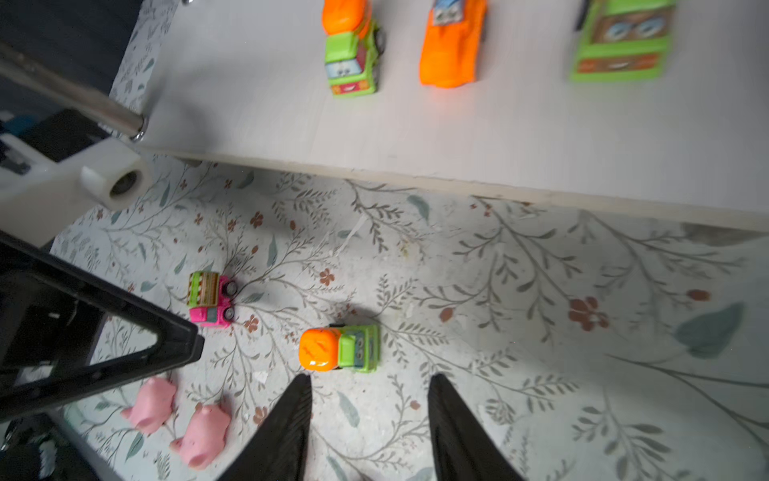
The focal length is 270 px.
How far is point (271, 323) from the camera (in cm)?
24.4
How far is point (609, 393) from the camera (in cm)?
14.5
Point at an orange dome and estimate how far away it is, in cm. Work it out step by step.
Pixel: (319, 350)
Edges: (298, 348), (338, 350)
Size in the image = √((338 − 298)² + (350 − 348)²) = 40 px
Actual size ≈ 2.8 cm
Depth = focal length × actual size ÷ size in the image = 270 × 2.8 ÷ 40 = 18.9 cm
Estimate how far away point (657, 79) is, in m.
0.11
